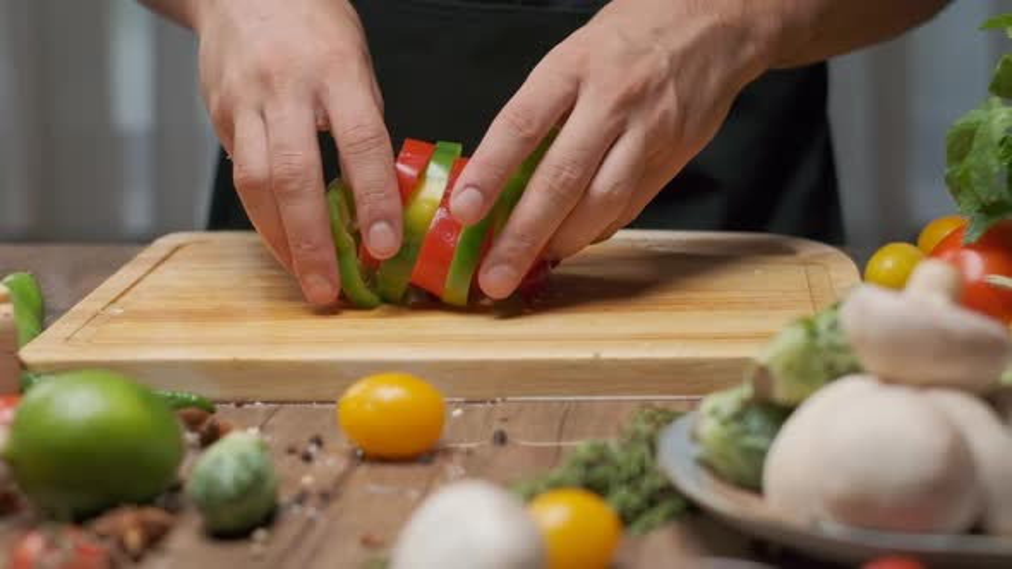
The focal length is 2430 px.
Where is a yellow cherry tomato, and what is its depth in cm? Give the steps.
Pixel: (391, 415)
Endpoints: (338, 412), (445, 420)
Span in the image = √((445 - 338)² + (420 - 412)²) = 107 px
Real span ≈ 3.3 cm
Depth = focal length · real span / span in the image = 2430 · 3.3 / 107 = 74.9 cm
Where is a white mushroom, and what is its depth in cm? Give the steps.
Pixel: (872, 461)
Endpoints: (772, 446), (975, 479)
Span in the image = √((975 - 772)² + (479 - 446)²) = 206 px
Real span ≈ 5.3 cm
Depth = focal length · real span / span in the image = 2430 · 5.3 / 206 = 62.5 cm
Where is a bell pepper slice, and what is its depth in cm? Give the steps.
Pixel: (487, 230)
Endpoints: (445, 302), (553, 132)
Span in the image = √((553 - 445)² + (302 - 132)²) = 201 px
Real span ≈ 7.9 cm
Depth = focal length · real span / span in the image = 2430 · 7.9 / 201 = 95.5 cm
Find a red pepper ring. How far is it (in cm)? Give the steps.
Pixel: (439, 242)
Endpoints: (427, 290), (460, 158)
Span in the image = √((460 - 427)² + (290 - 158)²) = 136 px
Real span ≈ 5.4 cm
Depth = focal length · real span / span in the image = 2430 · 5.4 / 136 = 96.5 cm
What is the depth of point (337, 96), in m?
0.957
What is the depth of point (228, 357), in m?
0.874
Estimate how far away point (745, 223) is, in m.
1.183
